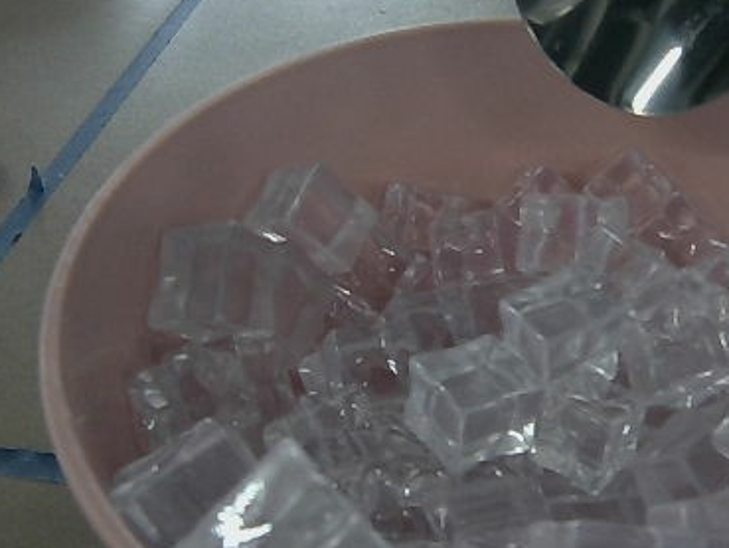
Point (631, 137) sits 25.8 centimetres from the camera.
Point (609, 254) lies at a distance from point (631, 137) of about 4.5 centimetres.
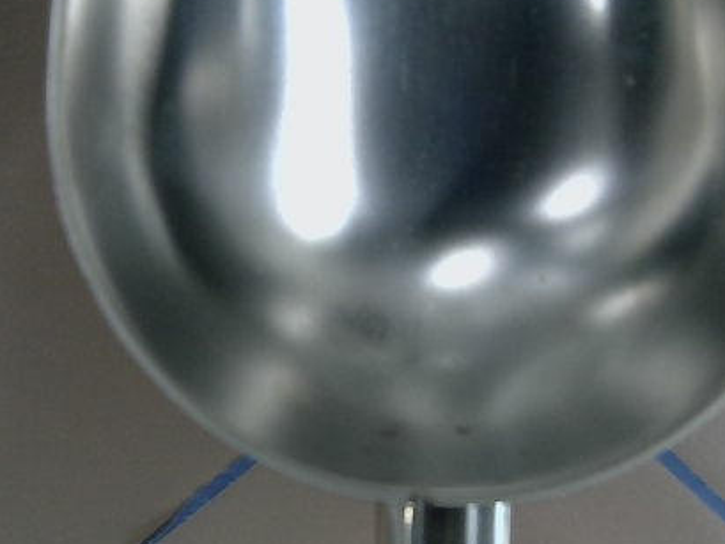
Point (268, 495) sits 43.3 centimetres from the camera.
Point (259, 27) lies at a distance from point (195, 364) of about 5.2 centimetres.
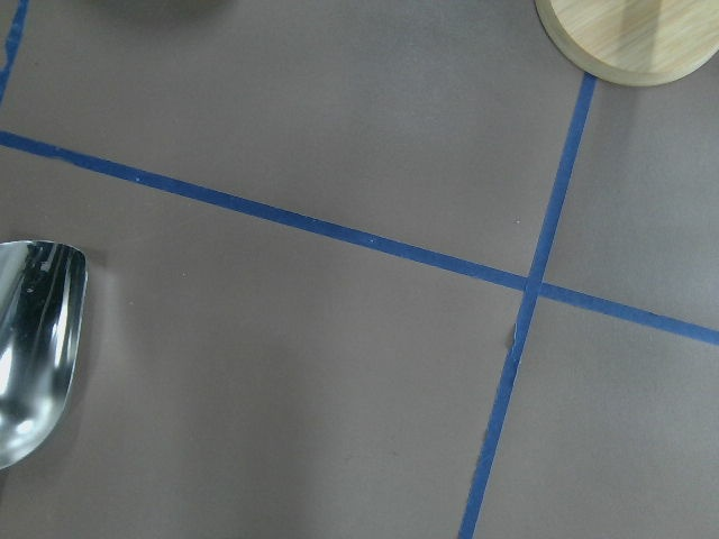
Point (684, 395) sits 36.8 centimetres from the camera.
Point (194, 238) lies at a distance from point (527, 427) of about 26.8 centimetres.
